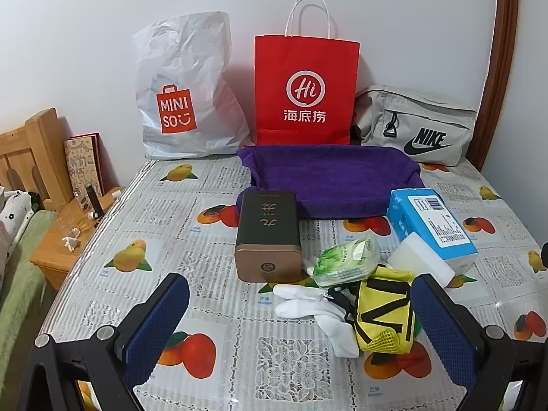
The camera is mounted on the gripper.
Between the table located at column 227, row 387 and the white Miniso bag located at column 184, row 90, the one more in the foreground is the table.
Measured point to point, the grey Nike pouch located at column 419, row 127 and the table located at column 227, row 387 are 64.1 centimetres apart.
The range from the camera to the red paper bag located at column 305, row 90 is 54.9 centimetres.
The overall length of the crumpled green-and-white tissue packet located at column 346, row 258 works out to 8.6 centimetres.
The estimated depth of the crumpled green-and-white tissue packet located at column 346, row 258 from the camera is 29.5 centimetres.
